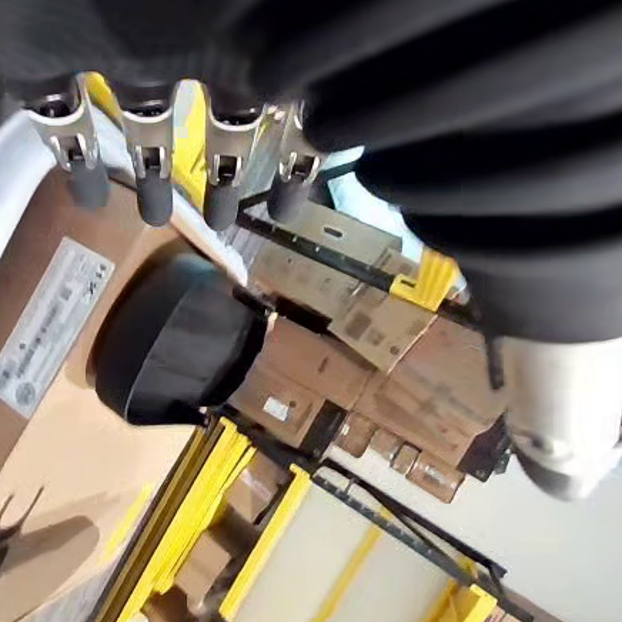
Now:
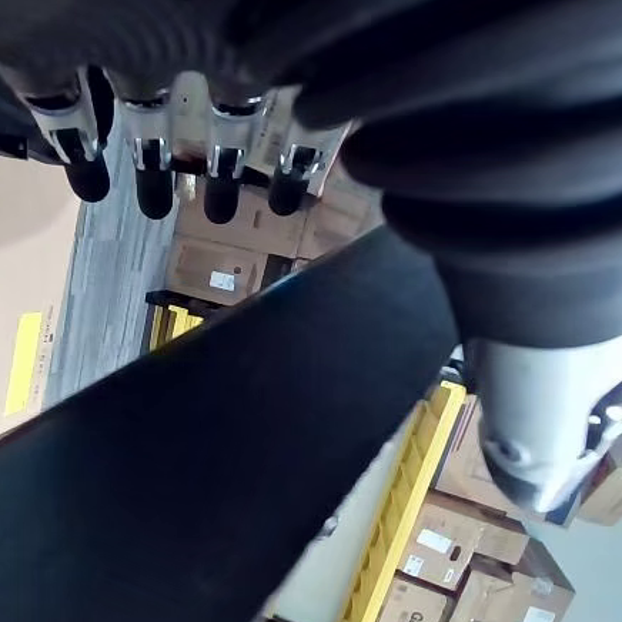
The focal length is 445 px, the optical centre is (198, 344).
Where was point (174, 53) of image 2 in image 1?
on the gripper
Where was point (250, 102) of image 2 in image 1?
on the gripper
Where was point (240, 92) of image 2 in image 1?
on the gripper
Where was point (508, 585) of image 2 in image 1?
out of view
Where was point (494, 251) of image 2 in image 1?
on the gripper
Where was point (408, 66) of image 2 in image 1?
on the gripper
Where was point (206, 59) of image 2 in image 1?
on the gripper
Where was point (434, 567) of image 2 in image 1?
out of view
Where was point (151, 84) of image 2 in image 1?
on the gripper
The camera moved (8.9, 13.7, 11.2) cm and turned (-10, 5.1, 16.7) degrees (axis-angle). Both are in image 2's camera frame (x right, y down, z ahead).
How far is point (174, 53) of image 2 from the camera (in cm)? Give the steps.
Same point in image 1: it moves with the camera, so can't triangulate
Depth by eye ~ 6.8 cm
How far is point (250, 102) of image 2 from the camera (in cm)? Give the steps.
Same point in image 1: it moves with the camera, so can't triangulate
Depth by eye ~ 9.8 cm
